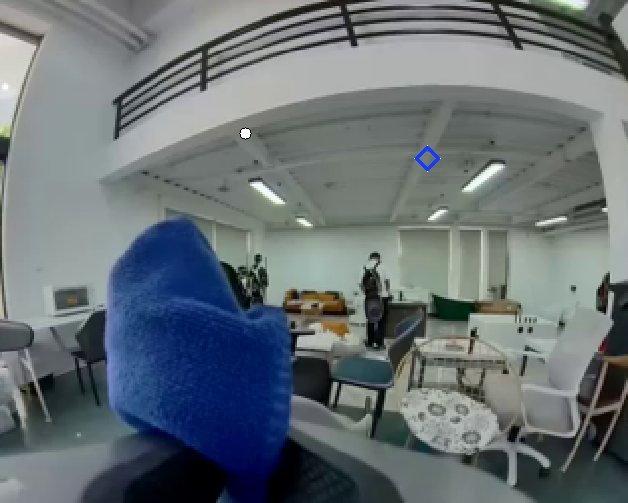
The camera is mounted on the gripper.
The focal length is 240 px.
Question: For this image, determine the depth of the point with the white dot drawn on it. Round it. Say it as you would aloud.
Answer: Two hundred forty centimetres

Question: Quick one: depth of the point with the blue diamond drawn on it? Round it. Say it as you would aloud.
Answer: Three hundred eleven centimetres

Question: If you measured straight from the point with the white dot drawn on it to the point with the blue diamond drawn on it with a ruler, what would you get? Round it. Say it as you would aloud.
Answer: Two hundred twenty-four centimetres

